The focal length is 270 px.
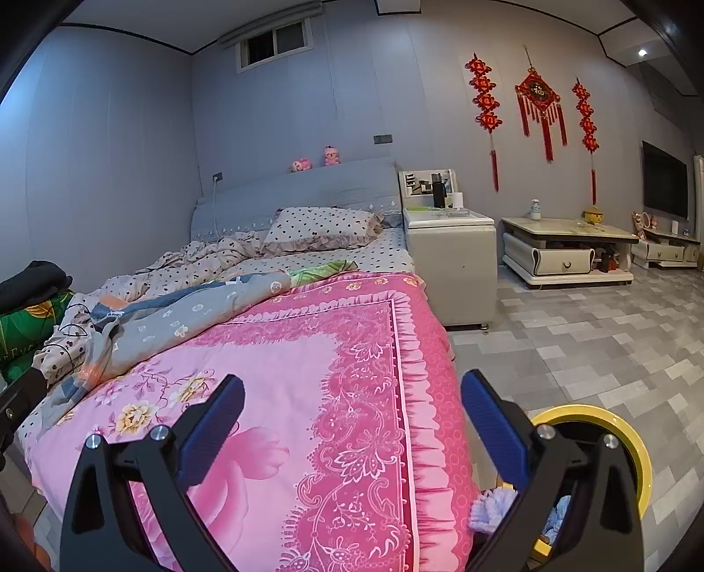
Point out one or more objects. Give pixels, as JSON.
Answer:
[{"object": "yellow-rimmed round bin", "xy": [634, 445]}]

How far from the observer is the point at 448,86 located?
175.6 centimetres

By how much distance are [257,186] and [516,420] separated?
260.1 cm

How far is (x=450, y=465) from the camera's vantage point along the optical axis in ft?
0.84

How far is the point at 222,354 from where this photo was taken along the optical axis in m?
0.58

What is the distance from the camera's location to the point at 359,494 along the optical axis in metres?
0.23

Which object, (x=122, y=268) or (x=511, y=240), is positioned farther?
(x=511, y=240)

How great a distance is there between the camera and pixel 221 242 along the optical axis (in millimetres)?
1793

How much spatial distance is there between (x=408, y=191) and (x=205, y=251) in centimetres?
162.6

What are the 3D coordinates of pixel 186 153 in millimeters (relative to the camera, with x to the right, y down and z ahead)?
(-1763, -1564, 2170)

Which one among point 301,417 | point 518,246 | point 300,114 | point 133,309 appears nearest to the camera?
point 301,417

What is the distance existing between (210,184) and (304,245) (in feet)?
5.49

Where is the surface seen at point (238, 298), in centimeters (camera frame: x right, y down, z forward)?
(-37.2, -0.7, 83.8)

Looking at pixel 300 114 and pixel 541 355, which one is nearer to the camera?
pixel 541 355

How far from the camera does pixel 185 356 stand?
0.60 meters

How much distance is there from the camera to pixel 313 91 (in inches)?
77.22

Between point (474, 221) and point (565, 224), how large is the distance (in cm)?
142.0

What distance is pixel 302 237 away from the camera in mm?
1746
